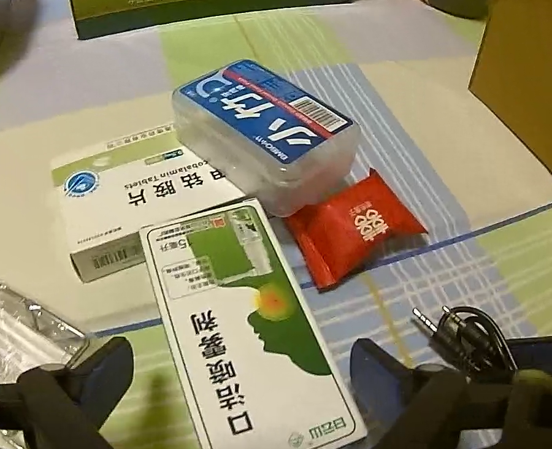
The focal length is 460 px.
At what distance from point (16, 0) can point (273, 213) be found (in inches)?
17.70

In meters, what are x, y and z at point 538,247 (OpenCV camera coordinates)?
(0.157, 0.013, 0.242)

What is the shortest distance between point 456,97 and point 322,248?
0.201m

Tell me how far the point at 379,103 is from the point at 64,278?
239 millimetres

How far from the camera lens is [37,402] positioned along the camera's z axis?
0.259 ft

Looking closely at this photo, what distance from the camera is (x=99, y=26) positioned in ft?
1.166

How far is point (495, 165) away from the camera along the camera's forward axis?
28.5 centimetres

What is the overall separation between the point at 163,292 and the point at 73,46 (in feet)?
0.940

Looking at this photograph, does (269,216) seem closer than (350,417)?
No

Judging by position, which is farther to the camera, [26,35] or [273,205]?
[26,35]

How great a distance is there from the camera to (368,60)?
0.355m

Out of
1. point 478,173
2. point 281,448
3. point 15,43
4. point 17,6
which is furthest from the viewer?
point 17,6

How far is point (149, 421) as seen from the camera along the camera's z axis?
17.0 centimetres

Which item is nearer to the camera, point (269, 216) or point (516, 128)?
point (269, 216)

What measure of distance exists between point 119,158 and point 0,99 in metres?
0.164

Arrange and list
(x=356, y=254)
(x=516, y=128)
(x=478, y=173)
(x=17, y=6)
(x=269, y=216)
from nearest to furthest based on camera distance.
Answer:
(x=356, y=254)
(x=269, y=216)
(x=478, y=173)
(x=516, y=128)
(x=17, y=6)

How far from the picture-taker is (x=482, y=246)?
0.240 m

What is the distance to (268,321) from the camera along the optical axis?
0.171m

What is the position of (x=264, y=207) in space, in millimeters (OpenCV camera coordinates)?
(-5, -8, 214)

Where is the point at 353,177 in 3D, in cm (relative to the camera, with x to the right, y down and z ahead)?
(4.6, -2.8, 26.6)

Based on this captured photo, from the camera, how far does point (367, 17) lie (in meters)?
0.411

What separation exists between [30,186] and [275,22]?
25.9 centimetres

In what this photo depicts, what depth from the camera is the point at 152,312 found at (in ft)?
0.666
